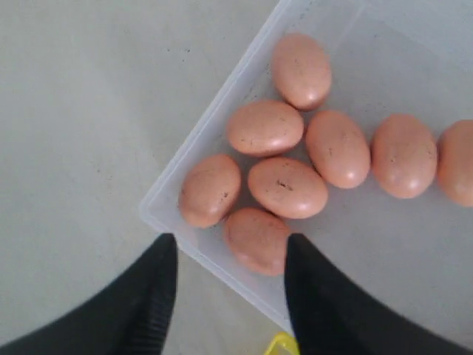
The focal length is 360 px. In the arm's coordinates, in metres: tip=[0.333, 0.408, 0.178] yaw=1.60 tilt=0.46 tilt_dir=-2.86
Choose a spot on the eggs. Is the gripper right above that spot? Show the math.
Eggs: at (287, 187)
Where the gripper would land: (254, 225)
Error right in the image ≈ 0.023 m
Error up in the image ≈ 0.026 m
Image right, in the arm's axes = (cos(yaw), sin(yaw)) = (cos(1.60), sin(1.60)) = (-0.029, 1.000)
Image up, in the arm's axes = (-sin(yaw), cos(yaw)) = (-1.000, -0.029)
Move = error right × image right + error up × image up = 0.023 × (-0.029, 1.000) + 0.026 × (-1.000, -0.029) = (-0.027, 0.022) m
New position = tip + move = (0.333, 0.408) + (-0.027, 0.022) = (0.306, 0.430) m
Length of the move = √((-0.027)² + 0.022²) = 0.035 m
Lined up (within 0.02 m)? 0.035 ≥ 0.02, so no
